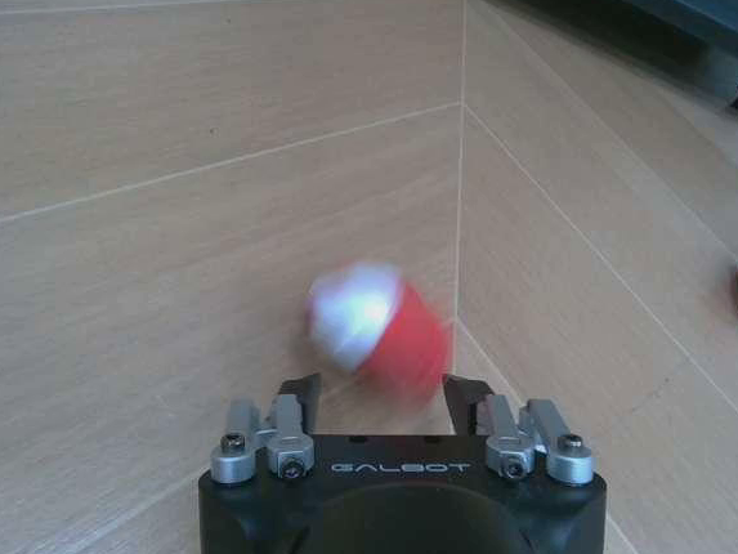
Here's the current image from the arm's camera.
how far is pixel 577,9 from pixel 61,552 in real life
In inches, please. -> 26.2 in
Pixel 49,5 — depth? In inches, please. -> 11.8 in
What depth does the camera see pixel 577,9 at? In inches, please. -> 22.6 in
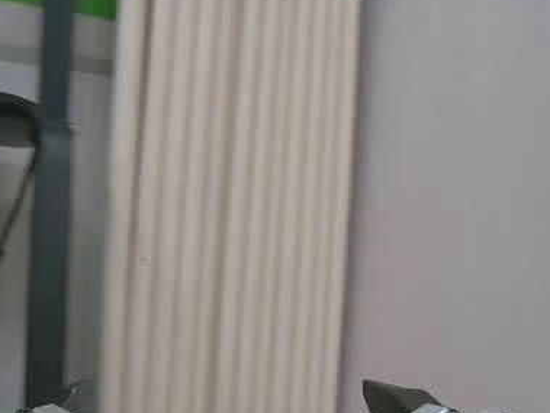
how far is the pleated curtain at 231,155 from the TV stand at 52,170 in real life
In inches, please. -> 11.2 in
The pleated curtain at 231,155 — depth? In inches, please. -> 31.6 in
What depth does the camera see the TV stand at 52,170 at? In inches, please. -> 22.7 in
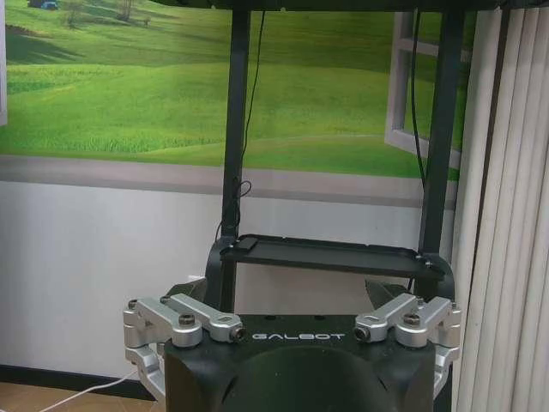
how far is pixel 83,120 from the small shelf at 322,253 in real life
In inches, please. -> 32.4 in
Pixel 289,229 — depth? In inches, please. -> 39.6 in
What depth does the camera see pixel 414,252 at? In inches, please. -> 34.4 in
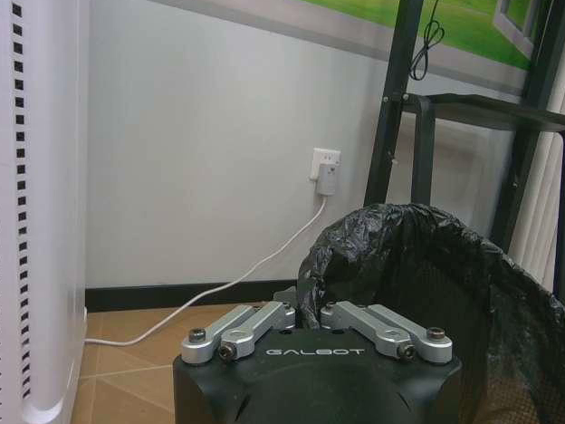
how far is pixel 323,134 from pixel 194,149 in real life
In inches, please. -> 13.4 in
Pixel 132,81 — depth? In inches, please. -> 29.5 in
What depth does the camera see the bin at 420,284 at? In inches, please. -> 11.3 in
